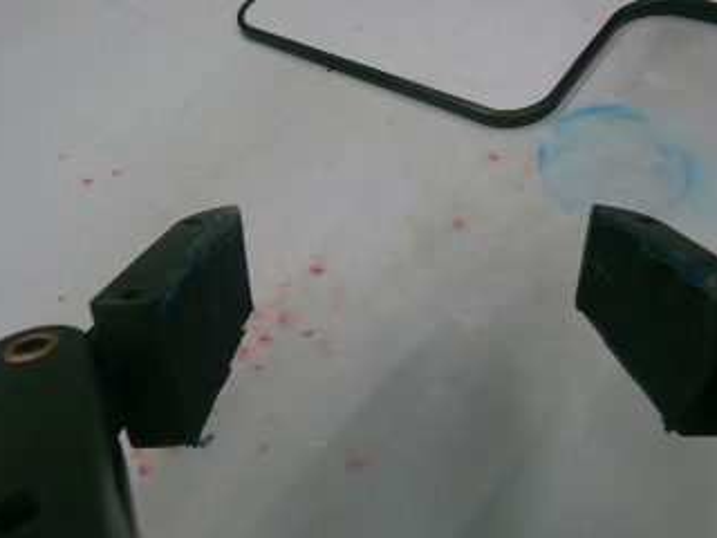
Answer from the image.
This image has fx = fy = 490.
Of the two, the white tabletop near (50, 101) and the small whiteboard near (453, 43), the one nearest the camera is the small whiteboard.
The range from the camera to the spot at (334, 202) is 164 millimetres.
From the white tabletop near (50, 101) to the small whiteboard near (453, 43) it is 188 millimetres.
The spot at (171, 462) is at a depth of 131 millimetres.
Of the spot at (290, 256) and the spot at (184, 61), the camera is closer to the spot at (290, 256).
